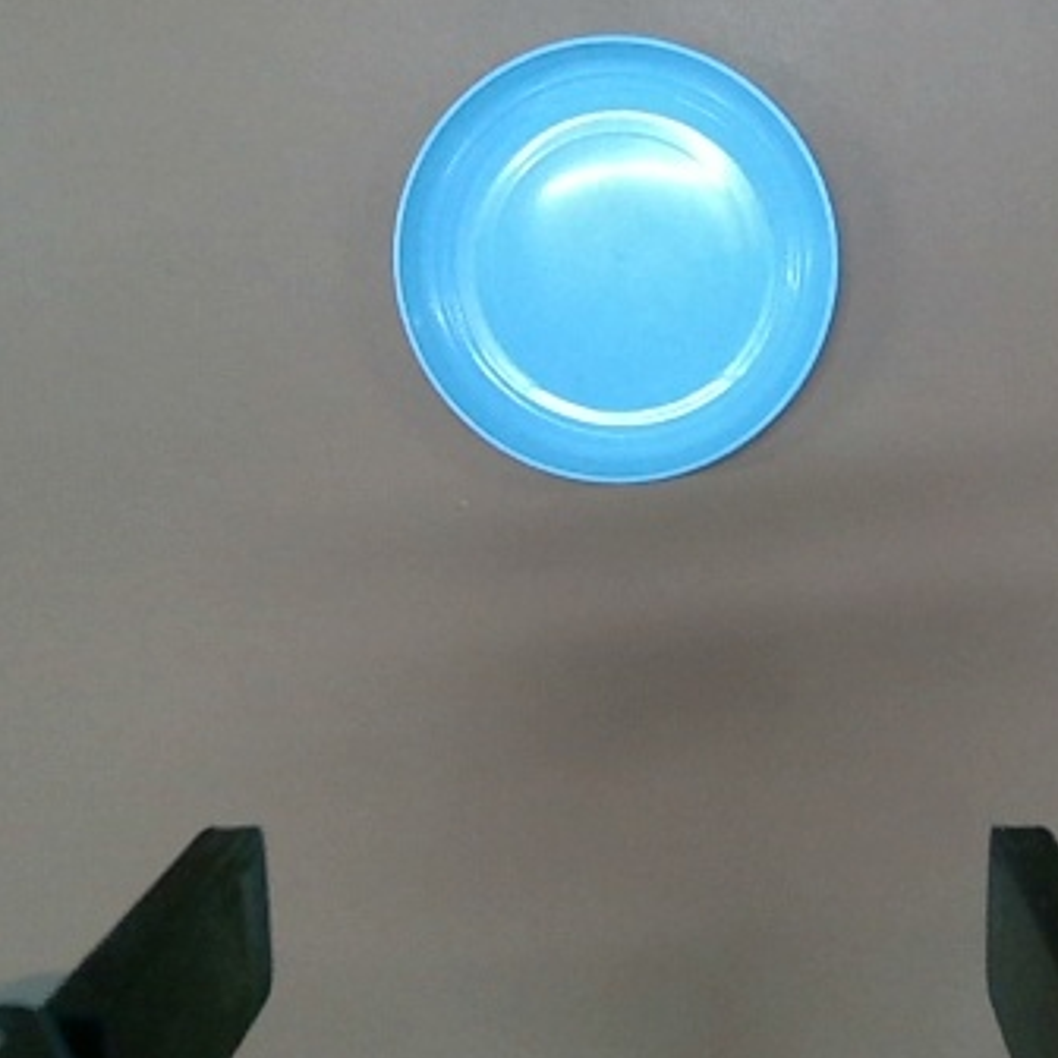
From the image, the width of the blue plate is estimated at 19.7 centimeters.
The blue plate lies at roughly 55.8 centimeters from the camera.
